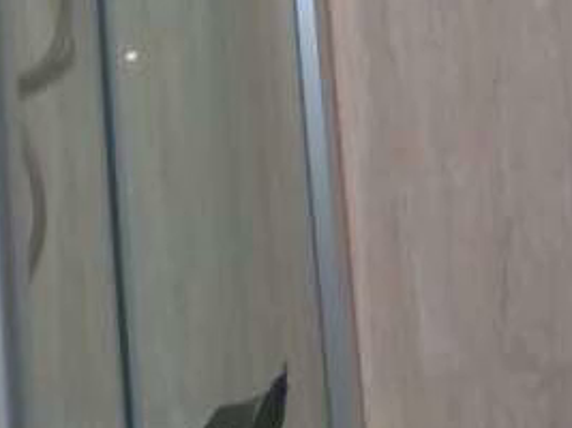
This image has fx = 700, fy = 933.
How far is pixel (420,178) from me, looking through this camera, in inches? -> About 30.9 in from the camera.
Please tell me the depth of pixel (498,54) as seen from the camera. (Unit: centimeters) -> It's 75.5 cm away.
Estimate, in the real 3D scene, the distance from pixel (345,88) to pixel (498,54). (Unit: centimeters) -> Close to 17.9 cm.
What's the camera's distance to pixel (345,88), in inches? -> Roughly 32.1 in from the viewpoint.
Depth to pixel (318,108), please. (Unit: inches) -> The depth is 29.8 in.
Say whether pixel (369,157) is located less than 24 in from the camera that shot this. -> No
